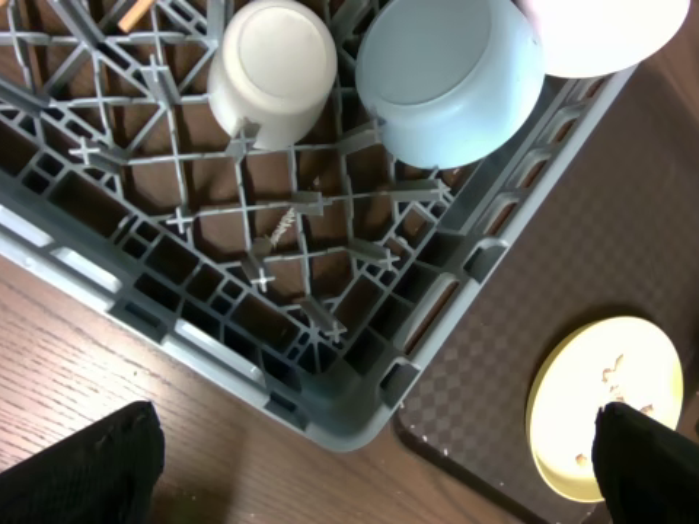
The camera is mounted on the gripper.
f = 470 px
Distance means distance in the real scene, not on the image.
the spot at 526,320–the spot at 543,189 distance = 6.4 inches
the spot at 262,483–the spot at 389,309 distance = 6.7 inches
the spot at 645,347–the spot at 698,73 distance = 10.9 inches
farther one between the spot at 698,73 and the spot at 472,208 = the spot at 698,73
the spot at 543,189 observed depth = 11.7 inches
